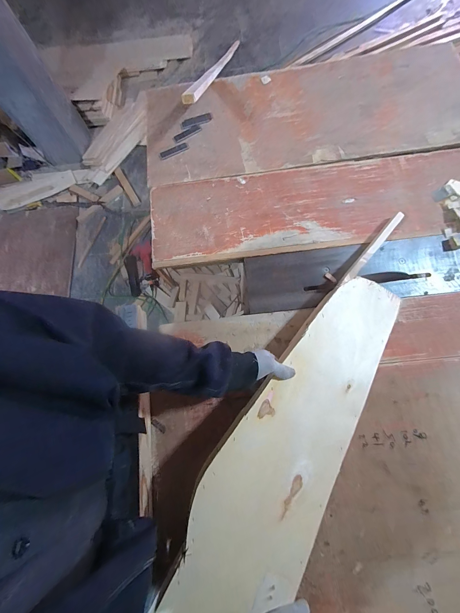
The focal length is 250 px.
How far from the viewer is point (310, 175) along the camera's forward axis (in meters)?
0.724

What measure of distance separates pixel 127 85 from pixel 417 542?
301.7cm

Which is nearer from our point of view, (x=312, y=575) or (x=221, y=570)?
(x=221, y=570)

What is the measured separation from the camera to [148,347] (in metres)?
0.401

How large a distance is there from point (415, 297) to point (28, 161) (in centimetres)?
254.8

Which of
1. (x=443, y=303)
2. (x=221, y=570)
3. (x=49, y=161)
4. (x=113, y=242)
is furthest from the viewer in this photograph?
(x=49, y=161)

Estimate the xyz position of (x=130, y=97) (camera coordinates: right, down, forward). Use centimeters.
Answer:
(-79.6, -166.9, 201.9)

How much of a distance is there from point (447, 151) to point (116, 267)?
5.448ft

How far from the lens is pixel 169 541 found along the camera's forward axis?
51.5cm

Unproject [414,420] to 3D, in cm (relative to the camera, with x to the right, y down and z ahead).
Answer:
(39.6, 24.5, 54.3)

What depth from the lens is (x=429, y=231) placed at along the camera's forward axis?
26.01 inches

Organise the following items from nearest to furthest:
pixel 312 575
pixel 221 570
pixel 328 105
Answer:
pixel 221 570 < pixel 312 575 < pixel 328 105

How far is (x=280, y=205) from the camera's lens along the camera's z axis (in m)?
0.698

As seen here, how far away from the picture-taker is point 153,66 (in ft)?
6.935

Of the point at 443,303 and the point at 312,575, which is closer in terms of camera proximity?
the point at 312,575

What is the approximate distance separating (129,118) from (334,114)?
5.776 ft

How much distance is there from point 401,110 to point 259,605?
1222 mm

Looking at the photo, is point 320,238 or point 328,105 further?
point 328,105

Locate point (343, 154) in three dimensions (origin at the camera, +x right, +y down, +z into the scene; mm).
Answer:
(335, -446, 744)

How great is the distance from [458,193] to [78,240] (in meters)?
1.974

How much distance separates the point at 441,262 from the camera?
0.636m

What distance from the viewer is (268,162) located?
74.2cm

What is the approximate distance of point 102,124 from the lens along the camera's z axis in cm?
192.6
